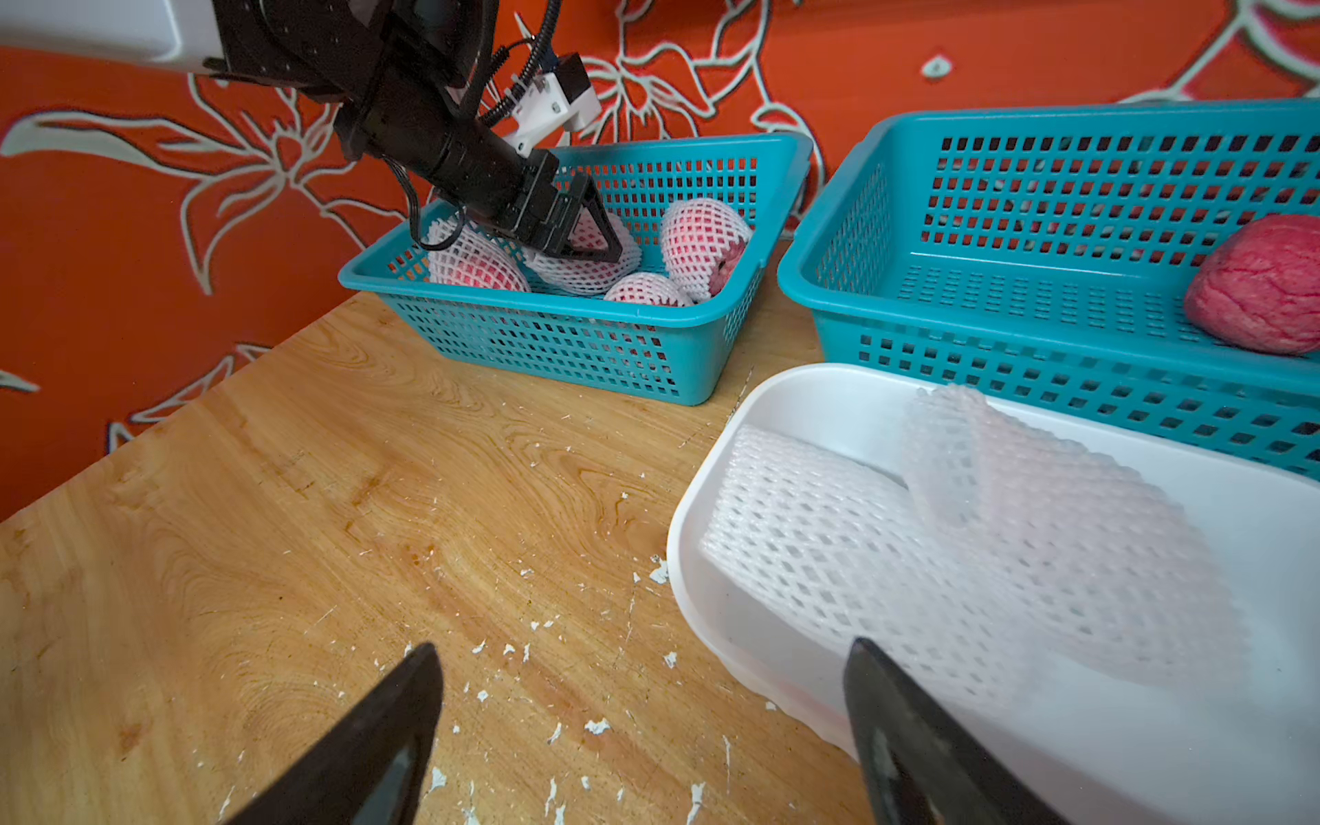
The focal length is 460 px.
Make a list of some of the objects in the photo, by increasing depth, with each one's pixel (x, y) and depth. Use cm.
1. teal plastic basket: [679, 355], 29.6 cm
2. white foam net: [645, 288], 32.9 cm
3. teal plastic basket: [1048, 258], 36.9 cm
4. white foam net: [702, 240], 38.7 cm
5. white foam net: [474, 260], 41.8 cm
6. white foam net: [574, 277], 43.9 cm

